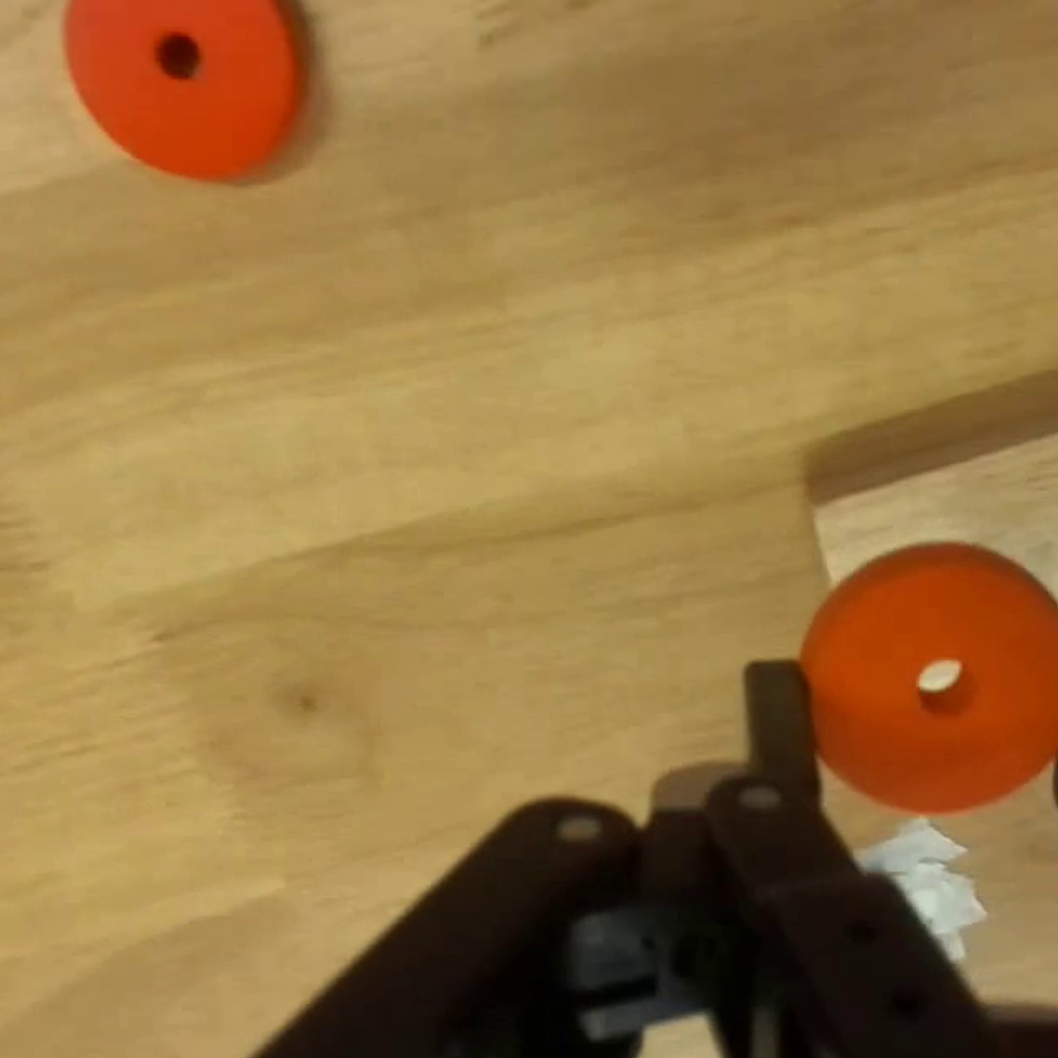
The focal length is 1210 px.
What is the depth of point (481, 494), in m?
0.239
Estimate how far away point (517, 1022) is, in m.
0.099
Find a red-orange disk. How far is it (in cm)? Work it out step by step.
Position in the image: (939, 641)
Opposite edges: (918, 547), (969, 808)
Size in pixels = √((969 - 918)² + (808 - 547)²) = 266 px
Real size ≈ 3.4 cm
Depth = focal length × real size / size in pixels = 1210 × 3.4 / 266 = 15.5 cm
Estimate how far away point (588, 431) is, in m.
0.235
